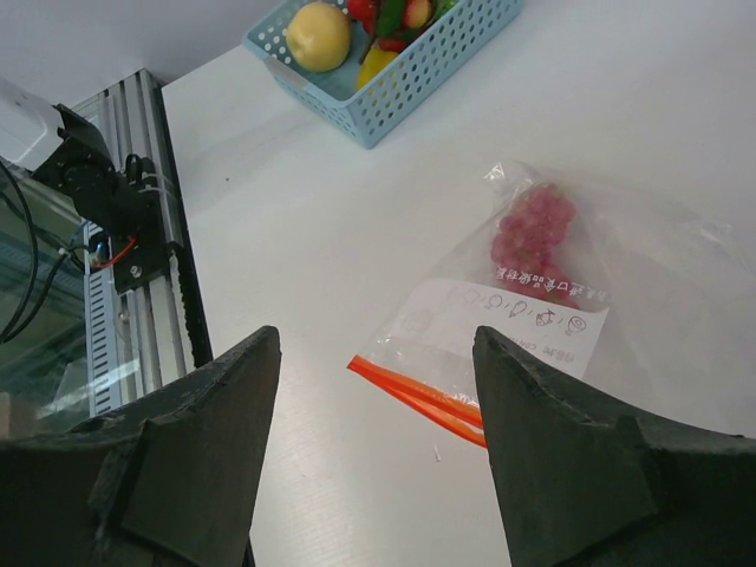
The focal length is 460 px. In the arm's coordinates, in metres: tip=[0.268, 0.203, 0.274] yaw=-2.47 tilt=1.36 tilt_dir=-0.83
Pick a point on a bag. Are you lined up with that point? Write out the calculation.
Bag: at (623, 288)
Where the gripper would land if lowered vertically: (453, 419)
Error right in the picture: about 0.138 m
Error up in the picture: about 0.119 m
Picture right, in the arm's axes = (cos(yaw), sin(yaw)) = (cos(-2.47), sin(-2.47)) = (-0.783, -0.622)
Picture up, in the arm's axes = (-sin(yaw), cos(yaw)) = (0.622, -0.783)
Move = error right * picture right + error up * picture up = 0.138 * (-0.783, -0.622) + 0.119 * (0.622, -0.783) = (-0.034, -0.179) m
New position = tip + move = (0.268, 0.203) + (-0.034, -0.179) = (0.234, 0.024) m
Distance to move = sqrt((-0.034)^2 + (-0.179)^2) = 0.182 m
Lined up (within 0.02 m)? 0.182 >= 0.02, so no
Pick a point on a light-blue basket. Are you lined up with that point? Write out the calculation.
Light-blue basket: at (366, 112)
Where the gripper would land if lowered vertically: (453, 419)
Error right in the picture: about -0.077 m
Error up in the picture: about 0.329 m
Picture right, in the arm's axes = (cos(yaw), sin(yaw)) = (cos(-2.47), sin(-2.47)) = (-0.783, -0.622)
Picture up, in the arm's axes = (-sin(yaw), cos(yaw)) = (0.622, -0.783)
Move = error right * picture right + error up * picture up = -0.077 * (-0.783, -0.622) + 0.329 * (0.622, -0.783) = (0.265, -0.210) m
New position = tip + move = (0.268, 0.203) + (0.265, -0.210) = (0.533, -0.007) m
Distance to move = sqrt(0.265^2 + (-0.210)^2) = 0.338 m
Lined up (within 0.02 m)? 0.338 >= 0.02, so no
